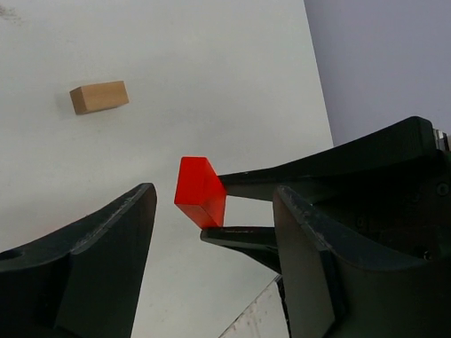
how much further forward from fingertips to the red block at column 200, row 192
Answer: 0.006 m.
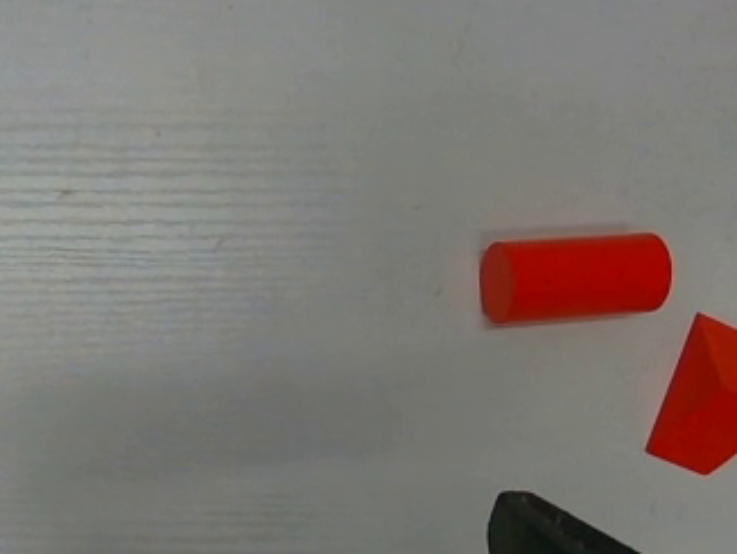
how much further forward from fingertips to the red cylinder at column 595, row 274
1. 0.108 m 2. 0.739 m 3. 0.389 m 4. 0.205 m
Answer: 1
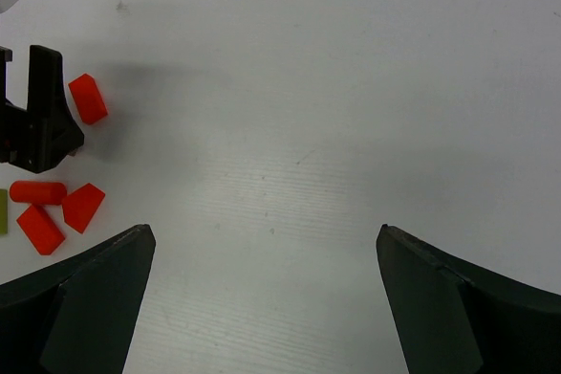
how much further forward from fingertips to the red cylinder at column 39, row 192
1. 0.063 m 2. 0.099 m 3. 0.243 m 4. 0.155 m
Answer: 4
